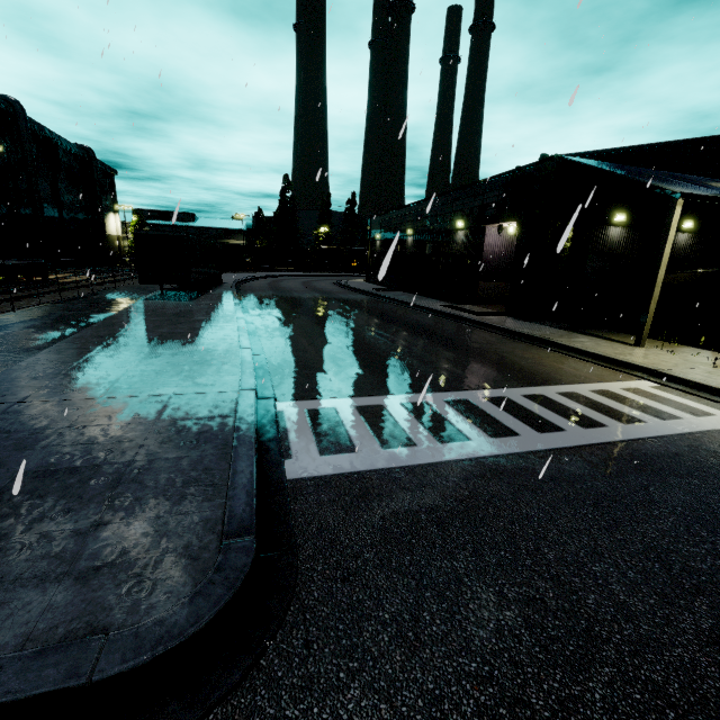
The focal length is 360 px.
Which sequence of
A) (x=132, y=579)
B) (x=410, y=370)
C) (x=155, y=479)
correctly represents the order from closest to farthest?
(x=132, y=579)
(x=155, y=479)
(x=410, y=370)

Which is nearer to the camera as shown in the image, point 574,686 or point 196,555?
point 574,686

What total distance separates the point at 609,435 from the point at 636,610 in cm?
424

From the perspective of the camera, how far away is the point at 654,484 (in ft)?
17.6

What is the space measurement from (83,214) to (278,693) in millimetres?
66738

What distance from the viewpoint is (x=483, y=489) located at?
16.5 ft

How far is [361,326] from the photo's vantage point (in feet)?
55.2

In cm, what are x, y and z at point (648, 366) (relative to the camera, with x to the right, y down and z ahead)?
(879, 19, 1096)

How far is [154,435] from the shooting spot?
553 cm

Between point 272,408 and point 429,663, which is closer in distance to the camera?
point 429,663

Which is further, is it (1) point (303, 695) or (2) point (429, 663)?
(2) point (429, 663)

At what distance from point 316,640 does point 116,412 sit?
17.4 ft

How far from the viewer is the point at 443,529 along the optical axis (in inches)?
167

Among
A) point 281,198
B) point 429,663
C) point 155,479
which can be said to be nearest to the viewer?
point 429,663

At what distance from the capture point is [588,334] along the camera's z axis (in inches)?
631

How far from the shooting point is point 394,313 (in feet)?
71.3

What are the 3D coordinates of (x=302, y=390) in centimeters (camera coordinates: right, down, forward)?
(-135, 72, 839)

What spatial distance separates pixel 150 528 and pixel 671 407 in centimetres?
1061

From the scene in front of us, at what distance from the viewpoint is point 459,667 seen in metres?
2.79

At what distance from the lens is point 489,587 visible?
11.5ft

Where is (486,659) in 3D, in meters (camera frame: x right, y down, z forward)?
(1.01, 2.38, 2.86)

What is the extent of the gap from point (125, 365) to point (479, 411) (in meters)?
8.44

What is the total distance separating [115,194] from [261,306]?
59.9 m
